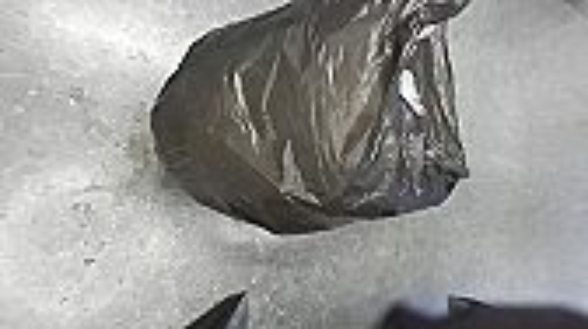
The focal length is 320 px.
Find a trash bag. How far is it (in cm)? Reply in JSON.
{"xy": [306, 120], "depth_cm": 25.8}
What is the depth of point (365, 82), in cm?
24.1
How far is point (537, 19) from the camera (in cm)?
92.4
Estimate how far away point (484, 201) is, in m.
0.753
